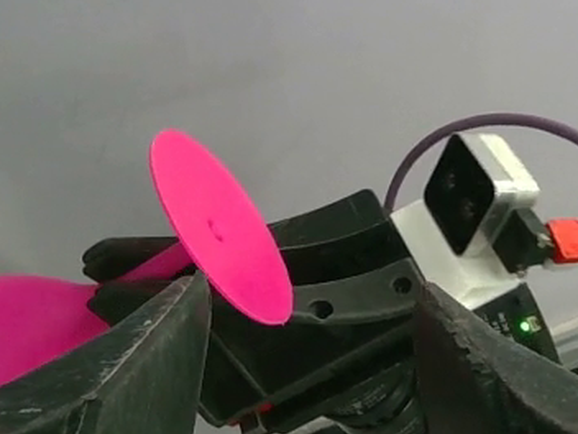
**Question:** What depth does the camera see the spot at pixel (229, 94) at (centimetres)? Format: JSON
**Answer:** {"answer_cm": 60.6}

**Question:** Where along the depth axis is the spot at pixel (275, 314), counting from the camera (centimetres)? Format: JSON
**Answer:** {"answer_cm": 20.8}

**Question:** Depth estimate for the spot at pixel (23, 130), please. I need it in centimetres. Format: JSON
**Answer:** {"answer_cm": 64.9}

